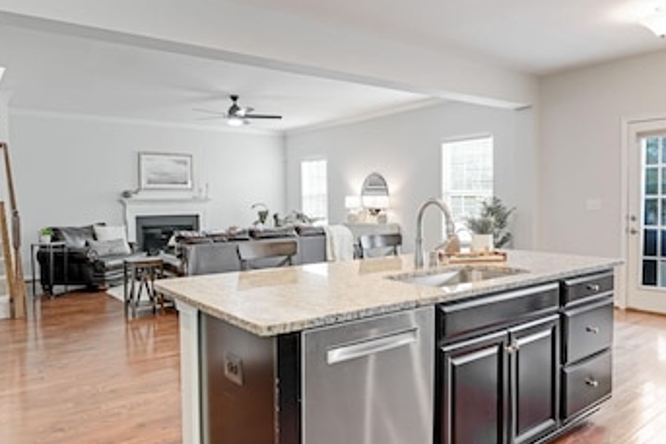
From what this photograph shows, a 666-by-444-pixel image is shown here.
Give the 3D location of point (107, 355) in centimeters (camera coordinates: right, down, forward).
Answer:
(-176, 105, 437)

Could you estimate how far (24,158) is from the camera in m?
8.56

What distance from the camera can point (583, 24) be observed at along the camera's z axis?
170 inches

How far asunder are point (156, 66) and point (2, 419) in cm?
388

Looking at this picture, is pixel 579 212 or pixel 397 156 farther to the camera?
pixel 397 156

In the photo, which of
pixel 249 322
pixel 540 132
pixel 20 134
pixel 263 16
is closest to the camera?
pixel 249 322

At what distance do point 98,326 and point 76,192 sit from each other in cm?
432

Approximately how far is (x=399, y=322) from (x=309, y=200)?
8882mm

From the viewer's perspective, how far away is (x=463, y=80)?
5.34 metres

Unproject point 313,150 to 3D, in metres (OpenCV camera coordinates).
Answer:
(-0.35, -1.38, 10.50)

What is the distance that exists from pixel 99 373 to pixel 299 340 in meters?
2.83

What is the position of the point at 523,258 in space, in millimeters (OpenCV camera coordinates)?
(1101, 211, 3139)

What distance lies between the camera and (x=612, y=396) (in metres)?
3.29

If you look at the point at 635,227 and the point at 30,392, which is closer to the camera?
the point at 30,392

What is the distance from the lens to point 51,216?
347 inches

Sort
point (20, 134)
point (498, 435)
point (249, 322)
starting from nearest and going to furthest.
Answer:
1. point (249, 322)
2. point (498, 435)
3. point (20, 134)

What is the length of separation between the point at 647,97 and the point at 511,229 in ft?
6.63

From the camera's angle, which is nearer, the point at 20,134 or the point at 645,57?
the point at 645,57

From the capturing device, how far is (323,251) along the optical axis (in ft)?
21.3

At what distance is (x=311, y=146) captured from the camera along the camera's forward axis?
1053 centimetres

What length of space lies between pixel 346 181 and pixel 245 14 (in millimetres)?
5914

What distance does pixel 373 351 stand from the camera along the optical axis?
185 centimetres

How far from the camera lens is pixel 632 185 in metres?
5.45
